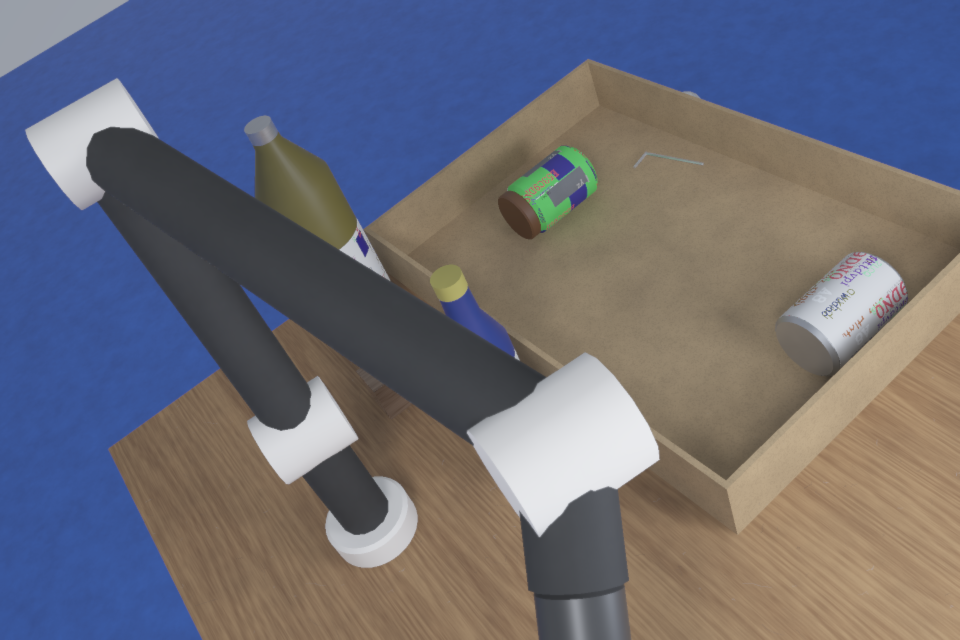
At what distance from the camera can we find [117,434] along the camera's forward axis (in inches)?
102.74

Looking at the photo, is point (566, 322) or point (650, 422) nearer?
point (650, 422)

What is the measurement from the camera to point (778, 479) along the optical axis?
32.92 inches

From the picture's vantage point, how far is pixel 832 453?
2.823 feet

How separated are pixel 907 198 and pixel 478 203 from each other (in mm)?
538

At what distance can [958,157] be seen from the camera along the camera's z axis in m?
2.318

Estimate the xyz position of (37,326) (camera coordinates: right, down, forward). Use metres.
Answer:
(-1.460, 0.021, 3.104)

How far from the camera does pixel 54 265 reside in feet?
10.943

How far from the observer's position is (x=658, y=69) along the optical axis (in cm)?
297.9

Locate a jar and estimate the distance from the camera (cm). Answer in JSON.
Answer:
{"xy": [548, 192], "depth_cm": 114.7}

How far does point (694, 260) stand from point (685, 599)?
0.413 metres

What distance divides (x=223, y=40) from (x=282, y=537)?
3646 mm

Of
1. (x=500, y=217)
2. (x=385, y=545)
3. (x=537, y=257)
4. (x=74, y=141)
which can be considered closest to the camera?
(x=74, y=141)

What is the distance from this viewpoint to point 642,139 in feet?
4.127

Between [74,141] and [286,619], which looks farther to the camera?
[286,619]

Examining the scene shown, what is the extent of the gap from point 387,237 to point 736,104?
1.823 m

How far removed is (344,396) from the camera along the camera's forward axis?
3.643 feet

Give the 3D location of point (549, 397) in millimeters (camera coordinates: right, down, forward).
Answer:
(35, 38, 467)
